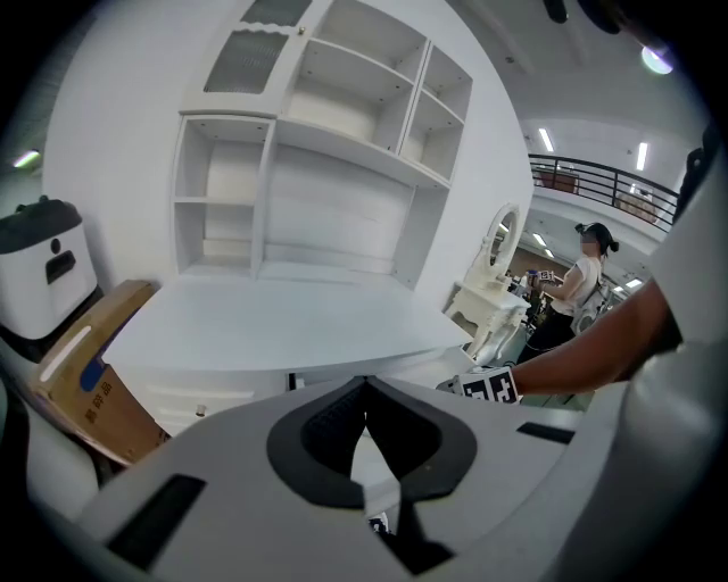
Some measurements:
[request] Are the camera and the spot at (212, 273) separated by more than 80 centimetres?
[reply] Nope.
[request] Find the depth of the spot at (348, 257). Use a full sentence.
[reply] The spot at (348, 257) has a depth from the camera of 85.9 centimetres.
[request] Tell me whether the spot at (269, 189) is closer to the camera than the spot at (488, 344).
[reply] Yep.
